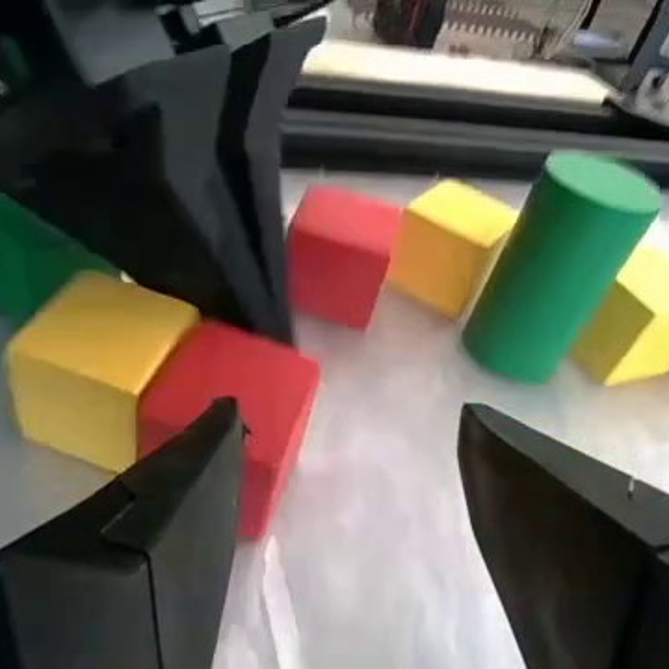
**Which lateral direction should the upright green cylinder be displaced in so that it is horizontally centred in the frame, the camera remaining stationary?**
left

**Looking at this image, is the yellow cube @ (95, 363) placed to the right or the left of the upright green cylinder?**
left

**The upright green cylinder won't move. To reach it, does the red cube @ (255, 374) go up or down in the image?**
up

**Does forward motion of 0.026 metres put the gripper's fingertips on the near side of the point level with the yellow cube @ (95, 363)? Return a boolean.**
false

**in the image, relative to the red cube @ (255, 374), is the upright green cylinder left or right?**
right

